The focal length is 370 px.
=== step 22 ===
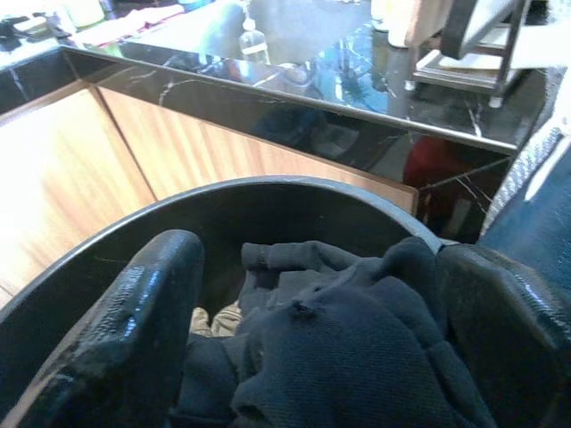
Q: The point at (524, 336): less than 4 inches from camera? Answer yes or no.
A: yes
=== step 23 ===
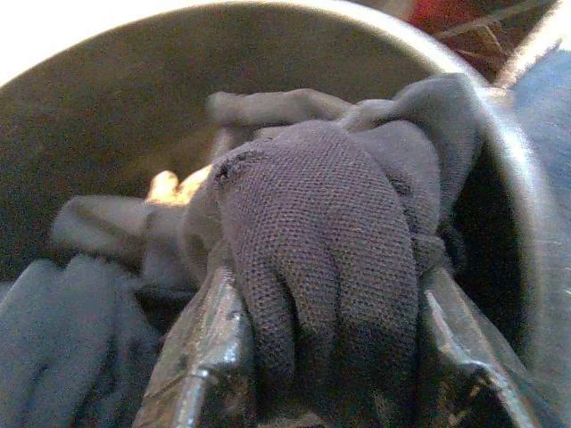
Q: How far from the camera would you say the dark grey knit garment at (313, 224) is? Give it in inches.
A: 2.7
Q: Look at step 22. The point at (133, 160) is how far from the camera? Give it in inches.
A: 42.4
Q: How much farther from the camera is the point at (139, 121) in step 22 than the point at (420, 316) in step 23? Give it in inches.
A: 33.3
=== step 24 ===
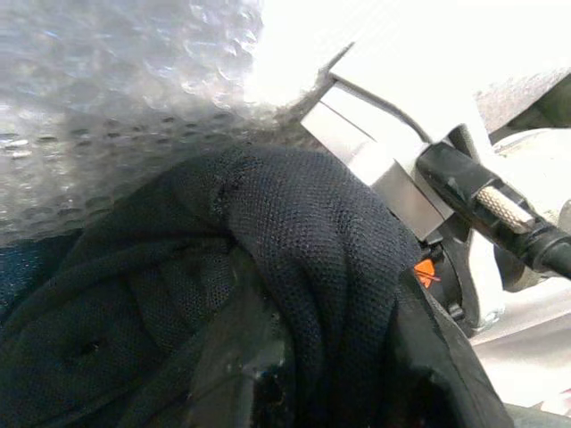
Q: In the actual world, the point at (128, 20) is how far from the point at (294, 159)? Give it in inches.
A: 1.7
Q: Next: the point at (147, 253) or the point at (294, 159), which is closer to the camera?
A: point at (294, 159)
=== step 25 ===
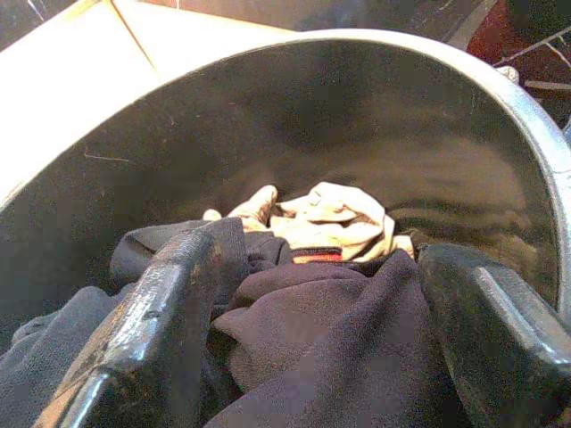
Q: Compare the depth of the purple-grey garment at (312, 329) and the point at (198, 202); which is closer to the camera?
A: purple-grey garment at (312, 329)
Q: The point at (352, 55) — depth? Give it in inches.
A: 8.1
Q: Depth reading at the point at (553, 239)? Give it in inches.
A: 4.3
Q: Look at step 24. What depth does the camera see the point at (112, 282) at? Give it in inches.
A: 4.5
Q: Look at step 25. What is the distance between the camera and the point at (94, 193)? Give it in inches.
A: 10.2
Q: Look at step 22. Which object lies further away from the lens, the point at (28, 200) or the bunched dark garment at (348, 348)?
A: point at (28, 200)
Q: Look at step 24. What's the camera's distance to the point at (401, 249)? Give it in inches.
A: 2.6
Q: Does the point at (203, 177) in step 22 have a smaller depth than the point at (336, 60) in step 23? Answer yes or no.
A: no
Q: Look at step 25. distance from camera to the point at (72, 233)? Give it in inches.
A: 10.0
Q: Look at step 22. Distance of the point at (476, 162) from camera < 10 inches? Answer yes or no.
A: no
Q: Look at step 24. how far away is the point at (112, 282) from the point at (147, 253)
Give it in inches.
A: 0.6
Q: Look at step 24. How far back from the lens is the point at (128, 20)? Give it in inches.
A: 2.8
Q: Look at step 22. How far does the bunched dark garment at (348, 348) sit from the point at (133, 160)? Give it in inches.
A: 43.0
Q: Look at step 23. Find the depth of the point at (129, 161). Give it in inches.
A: 11.2
